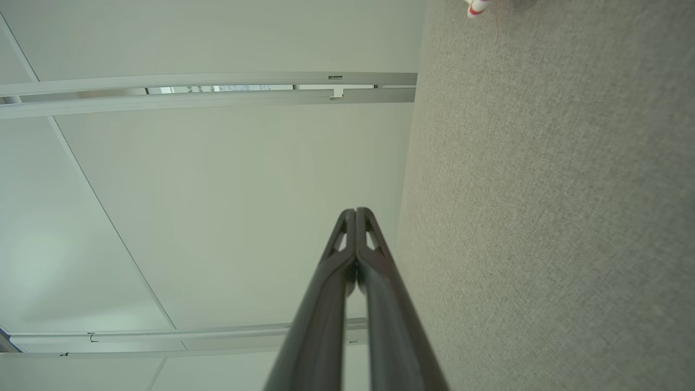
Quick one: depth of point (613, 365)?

12.6 centimeters

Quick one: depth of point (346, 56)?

67.3 centimeters

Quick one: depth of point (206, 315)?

116.8 centimeters

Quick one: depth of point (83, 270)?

100.7 centimeters

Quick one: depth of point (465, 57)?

24.2 centimeters

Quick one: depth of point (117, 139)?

74.9 centimeters

